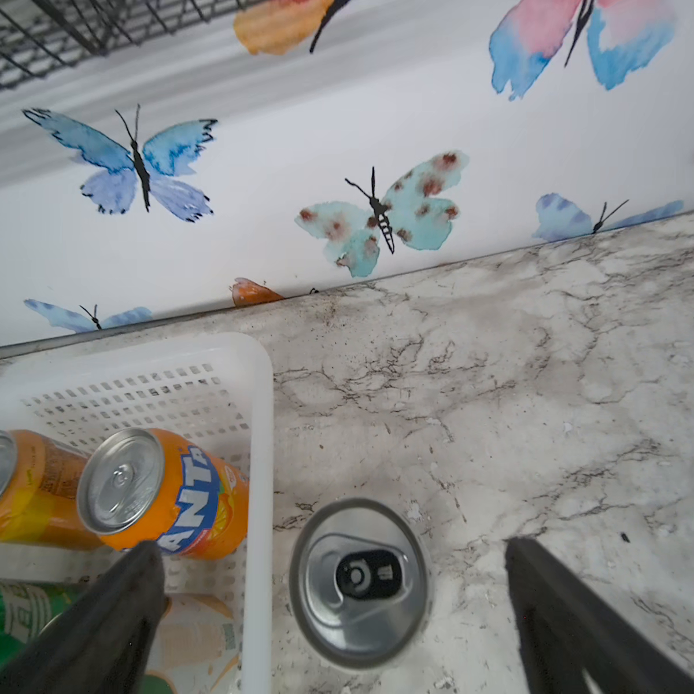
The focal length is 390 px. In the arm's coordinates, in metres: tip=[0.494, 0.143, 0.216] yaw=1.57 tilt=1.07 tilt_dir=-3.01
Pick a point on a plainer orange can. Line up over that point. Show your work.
Plainer orange can: at (7, 487)
Going straight down, the gripper lands at: (363, 587)
Error right in the picture ≈ -0.216 m
Error up in the picture ≈ 0.051 m
Picture right, in the arm's axes = (cos(yaw), sin(yaw)) = (cos(1.57), sin(1.57)) = (0.001, 1.000)
Picture up, in the arm's axes = (-sin(yaw), cos(yaw)) = (-1.000, 0.001)
Move = error right × picture right + error up × picture up = -0.216 × (0.001, 1.000) + 0.051 × (-1.000, 0.001) = (-0.051, -0.216) m
New position = tip + move = (0.494, 0.143) + (-0.051, -0.216) = (0.443, -0.073) m
Distance to move = √((-0.051)² + (-0.216)²) = 0.222 m
Lined up already (within 0.02 m)? 0.222 ≥ 0.02, so no
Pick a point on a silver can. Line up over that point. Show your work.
Silver can: at (358, 557)
Going straight down, the gripper lands at: (363, 587)
Error right in the picture ≈ -0.002 m
Error up in the picture ≈ 0.010 m
Picture right, in the arm's axes = (cos(yaw), sin(yaw)) = (cos(1.57), sin(1.57)) = (0.001, 1.000)
Picture up, in the arm's axes = (-sin(yaw), cos(yaw)) = (-1.000, 0.001)
Move = error right × picture right + error up × picture up = -0.002 × (0.001, 1.000) + 0.010 × (-1.000, 0.001) = (-0.010, -0.002) m
New position = tip + move = (0.494, 0.143) + (-0.010, -0.002) = (0.484, 0.141) m
Distance to move = √((-0.010)² + (-0.002)²) = 0.010 m
Lined up already (within 0.02 m)? 0.010 < 0.02, so yes
